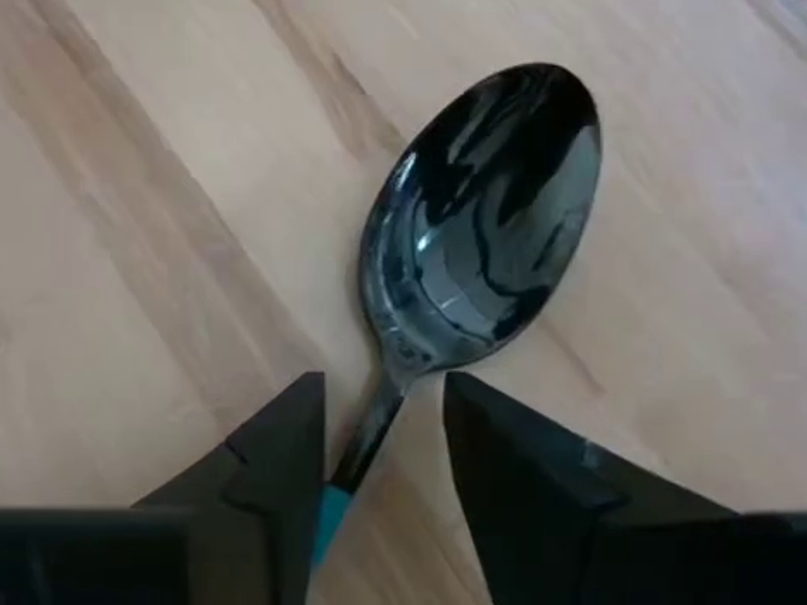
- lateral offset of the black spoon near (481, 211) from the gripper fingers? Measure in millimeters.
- right by 19 mm
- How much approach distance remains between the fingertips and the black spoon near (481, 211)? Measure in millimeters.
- 10 mm
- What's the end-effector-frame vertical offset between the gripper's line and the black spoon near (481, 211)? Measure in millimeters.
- up by 33 mm
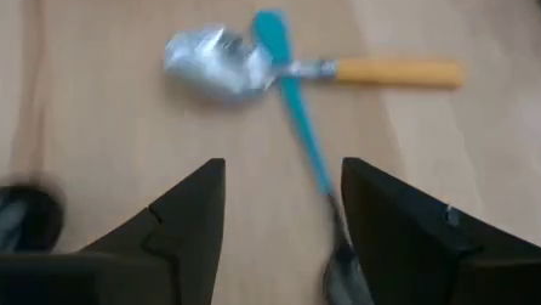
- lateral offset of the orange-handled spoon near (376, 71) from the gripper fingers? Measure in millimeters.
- right by 67 mm
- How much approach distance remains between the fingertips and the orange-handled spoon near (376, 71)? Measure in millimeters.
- 128 mm
